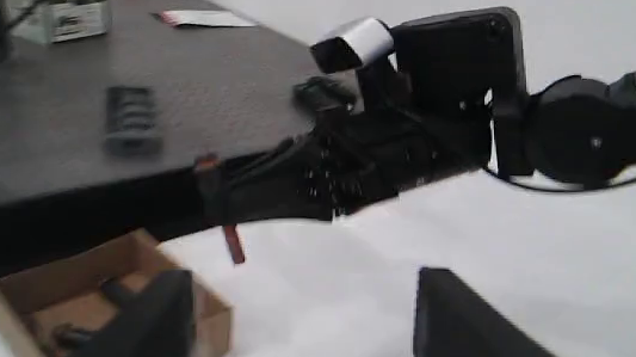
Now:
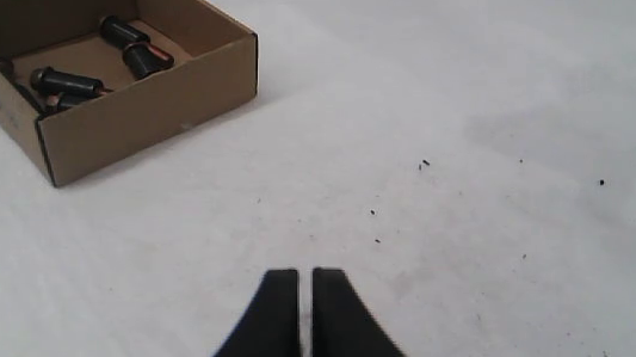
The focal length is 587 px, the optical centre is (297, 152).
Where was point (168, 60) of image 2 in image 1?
hidden
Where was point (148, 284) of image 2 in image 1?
out of view
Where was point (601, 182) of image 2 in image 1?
out of view
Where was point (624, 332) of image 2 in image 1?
out of view
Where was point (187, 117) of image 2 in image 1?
out of view
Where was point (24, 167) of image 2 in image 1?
out of view
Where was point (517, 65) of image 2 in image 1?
hidden
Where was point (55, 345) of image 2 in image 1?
out of view
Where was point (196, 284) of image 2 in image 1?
out of view
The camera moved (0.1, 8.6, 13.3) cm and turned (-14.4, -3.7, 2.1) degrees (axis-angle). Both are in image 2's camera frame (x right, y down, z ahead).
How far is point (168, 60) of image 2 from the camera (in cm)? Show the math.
In image 1: hidden, so can't triangulate
Depth by eye ≈ 42.2 cm
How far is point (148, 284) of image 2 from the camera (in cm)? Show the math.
In image 1: out of view, so can't triangulate
Depth by eye ≈ 28.6 cm
